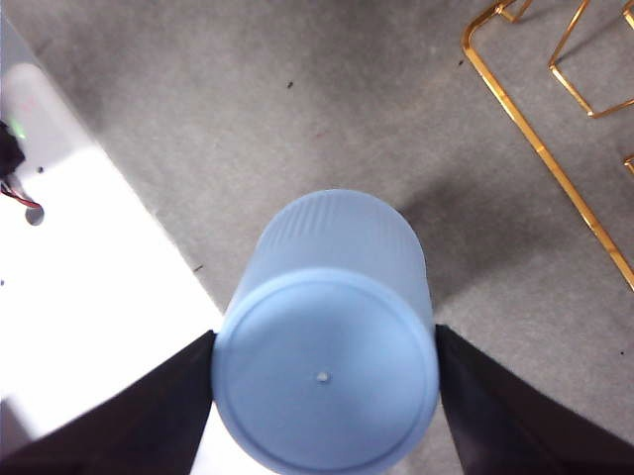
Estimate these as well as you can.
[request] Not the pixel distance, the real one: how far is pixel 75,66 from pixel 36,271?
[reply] About 17.6 cm.
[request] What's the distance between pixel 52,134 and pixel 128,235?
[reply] Somewhere around 10.7 cm.
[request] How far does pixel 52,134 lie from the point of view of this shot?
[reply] Roughly 37.6 cm.
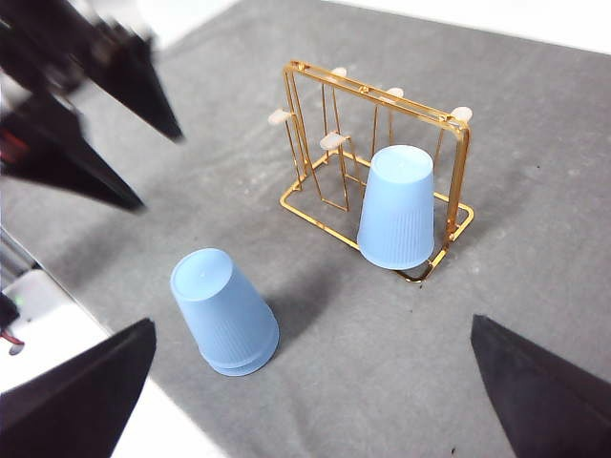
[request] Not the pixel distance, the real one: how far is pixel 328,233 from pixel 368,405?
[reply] About 21.6 cm.
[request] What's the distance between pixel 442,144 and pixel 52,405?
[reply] Somewhere around 60.2 cm.
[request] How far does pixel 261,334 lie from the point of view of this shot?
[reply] Roughly 41.8 cm.
